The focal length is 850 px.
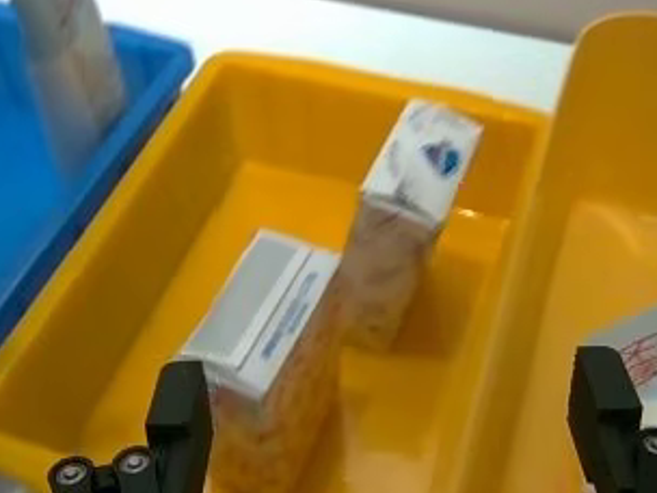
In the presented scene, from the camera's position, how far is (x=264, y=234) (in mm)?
306

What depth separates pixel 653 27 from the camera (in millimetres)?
380

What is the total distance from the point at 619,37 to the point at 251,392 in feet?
0.787

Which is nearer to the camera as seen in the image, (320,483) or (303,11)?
(320,483)

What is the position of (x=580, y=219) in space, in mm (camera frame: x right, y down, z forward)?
(136, -15, 453)

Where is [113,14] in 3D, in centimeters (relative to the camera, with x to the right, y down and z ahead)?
(-14.8, -16.0, 59.7)

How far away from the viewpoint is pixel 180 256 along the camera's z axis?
1.429 ft

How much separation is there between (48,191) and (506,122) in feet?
0.815

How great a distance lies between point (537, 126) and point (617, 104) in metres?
0.048

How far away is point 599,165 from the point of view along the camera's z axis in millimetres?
443

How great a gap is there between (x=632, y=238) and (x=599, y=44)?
0.117 meters

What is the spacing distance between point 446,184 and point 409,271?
0.127 feet

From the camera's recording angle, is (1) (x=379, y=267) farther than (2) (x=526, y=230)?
Yes

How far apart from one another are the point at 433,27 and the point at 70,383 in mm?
342

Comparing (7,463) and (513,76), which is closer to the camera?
(7,463)

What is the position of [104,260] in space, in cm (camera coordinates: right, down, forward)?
(-9.4, 0.6, 36.0)

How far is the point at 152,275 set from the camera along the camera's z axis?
40.7 centimetres

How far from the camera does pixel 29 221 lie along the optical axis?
457 mm

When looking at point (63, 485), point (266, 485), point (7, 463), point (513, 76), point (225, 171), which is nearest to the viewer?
point (63, 485)

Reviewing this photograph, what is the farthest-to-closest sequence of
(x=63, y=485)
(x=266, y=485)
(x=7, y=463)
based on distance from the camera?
(x=266, y=485)
(x=7, y=463)
(x=63, y=485)

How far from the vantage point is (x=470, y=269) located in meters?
0.429

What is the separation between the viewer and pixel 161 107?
422 mm

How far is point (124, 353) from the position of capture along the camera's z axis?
398mm
